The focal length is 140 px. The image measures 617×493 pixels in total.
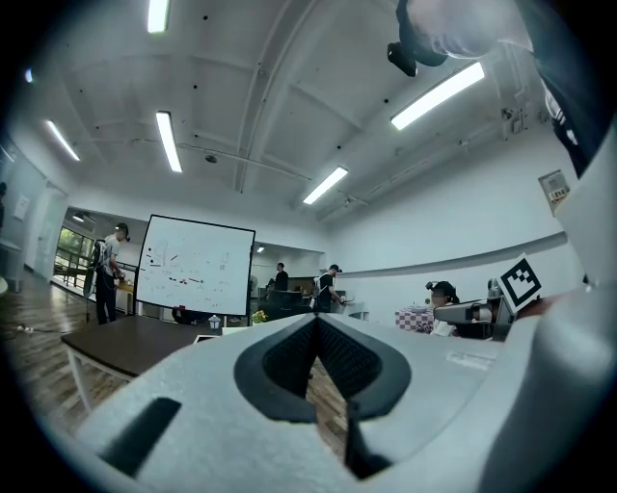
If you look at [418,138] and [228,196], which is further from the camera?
[228,196]

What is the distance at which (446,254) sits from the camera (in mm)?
1811

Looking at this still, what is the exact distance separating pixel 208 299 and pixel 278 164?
2.717 meters

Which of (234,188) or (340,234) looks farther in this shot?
(340,234)

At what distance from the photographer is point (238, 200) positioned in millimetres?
3410

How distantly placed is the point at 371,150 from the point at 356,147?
35.0 centimetres

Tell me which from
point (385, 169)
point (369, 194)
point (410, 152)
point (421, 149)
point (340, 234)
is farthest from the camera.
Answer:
point (340, 234)

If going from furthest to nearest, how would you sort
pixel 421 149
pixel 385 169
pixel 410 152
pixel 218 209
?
pixel 218 209 > pixel 385 169 > pixel 410 152 > pixel 421 149

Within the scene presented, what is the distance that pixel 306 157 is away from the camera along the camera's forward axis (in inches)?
101.54

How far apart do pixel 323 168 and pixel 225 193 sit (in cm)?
249.9

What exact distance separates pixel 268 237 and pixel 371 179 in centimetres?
280.2

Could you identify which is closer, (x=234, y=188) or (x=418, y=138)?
(x=418, y=138)

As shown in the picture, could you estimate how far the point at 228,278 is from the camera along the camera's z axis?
1292 millimetres

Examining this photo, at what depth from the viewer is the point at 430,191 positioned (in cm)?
211.0

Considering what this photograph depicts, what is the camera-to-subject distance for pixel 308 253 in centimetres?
563.6

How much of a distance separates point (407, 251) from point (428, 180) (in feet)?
4.621

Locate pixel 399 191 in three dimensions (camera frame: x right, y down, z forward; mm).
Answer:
(1827, -1118, 2671)

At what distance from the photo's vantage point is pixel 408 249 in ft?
7.900

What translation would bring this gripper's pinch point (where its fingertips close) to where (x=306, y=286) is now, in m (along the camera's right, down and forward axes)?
(-0.234, 1.550, 5.292)

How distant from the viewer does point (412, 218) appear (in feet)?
7.859

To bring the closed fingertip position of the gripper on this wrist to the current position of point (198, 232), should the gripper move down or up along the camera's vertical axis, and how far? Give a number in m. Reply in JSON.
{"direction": "up", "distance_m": 0.175}

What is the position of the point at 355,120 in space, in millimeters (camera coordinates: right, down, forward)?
(619, -1779, 1667)

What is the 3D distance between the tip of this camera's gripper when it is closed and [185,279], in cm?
159.5

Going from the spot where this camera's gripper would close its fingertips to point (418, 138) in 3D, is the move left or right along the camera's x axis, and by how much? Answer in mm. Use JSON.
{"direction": "right", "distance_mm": 1710}

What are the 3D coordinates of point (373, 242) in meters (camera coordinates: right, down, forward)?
(1.373, -0.052, 3.101)

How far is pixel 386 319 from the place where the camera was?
2578 mm

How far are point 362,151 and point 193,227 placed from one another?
8.879 ft
